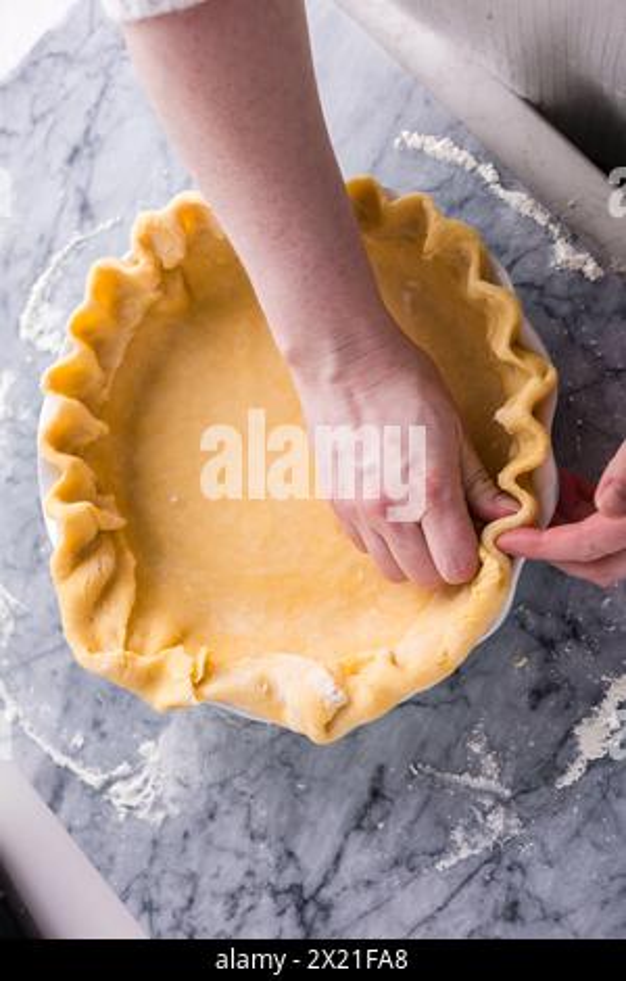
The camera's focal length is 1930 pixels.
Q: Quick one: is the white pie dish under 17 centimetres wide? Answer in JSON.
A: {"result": false}
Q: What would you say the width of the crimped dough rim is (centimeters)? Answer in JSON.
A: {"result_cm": 26.6}
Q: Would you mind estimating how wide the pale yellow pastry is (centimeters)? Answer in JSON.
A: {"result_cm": 27.0}
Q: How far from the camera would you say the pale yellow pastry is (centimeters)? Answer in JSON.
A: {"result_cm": 94.1}
